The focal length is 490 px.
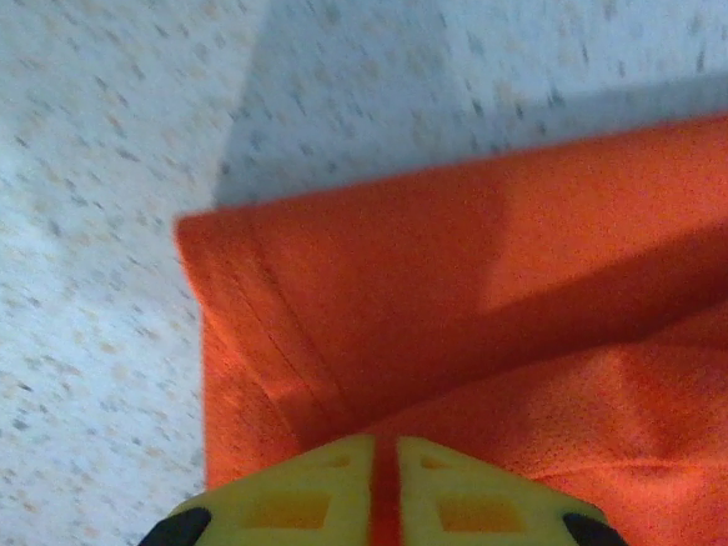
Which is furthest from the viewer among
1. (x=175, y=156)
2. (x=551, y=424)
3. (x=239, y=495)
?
(x=175, y=156)

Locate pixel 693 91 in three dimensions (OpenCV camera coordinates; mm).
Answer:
(70, -38, 100)

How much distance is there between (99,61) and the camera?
12.1 cm

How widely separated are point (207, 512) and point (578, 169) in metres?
0.088

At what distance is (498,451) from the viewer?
9.1cm

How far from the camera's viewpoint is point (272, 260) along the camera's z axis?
9.8 centimetres

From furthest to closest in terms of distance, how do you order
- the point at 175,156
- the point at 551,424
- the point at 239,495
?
the point at 175,156 > the point at 551,424 > the point at 239,495

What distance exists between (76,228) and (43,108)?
0.031 meters

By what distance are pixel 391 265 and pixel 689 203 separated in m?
0.061

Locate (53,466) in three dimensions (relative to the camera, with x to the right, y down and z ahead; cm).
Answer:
(-8.9, 5.5, 13.9)

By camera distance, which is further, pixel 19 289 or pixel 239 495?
pixel 19 289

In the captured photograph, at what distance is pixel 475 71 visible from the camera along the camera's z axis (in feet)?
0.351

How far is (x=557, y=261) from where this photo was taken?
0.098 m

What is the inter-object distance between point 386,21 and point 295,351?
0.248ft

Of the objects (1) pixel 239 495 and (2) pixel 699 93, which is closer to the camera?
(1) pixel 239 495

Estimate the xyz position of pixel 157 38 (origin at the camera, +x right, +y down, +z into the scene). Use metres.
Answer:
(-0.049, -0.056, 0.118)

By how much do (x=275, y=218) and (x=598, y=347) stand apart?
7.2 centimetres

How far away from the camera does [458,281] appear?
0.100 meters

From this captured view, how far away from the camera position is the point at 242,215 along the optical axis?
0.331 ft

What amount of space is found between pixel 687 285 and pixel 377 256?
0.064 meters

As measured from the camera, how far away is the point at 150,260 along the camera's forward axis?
0.126 meters

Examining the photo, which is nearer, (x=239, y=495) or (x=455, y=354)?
(x=239, y=495)

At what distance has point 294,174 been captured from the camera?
11.7 cm
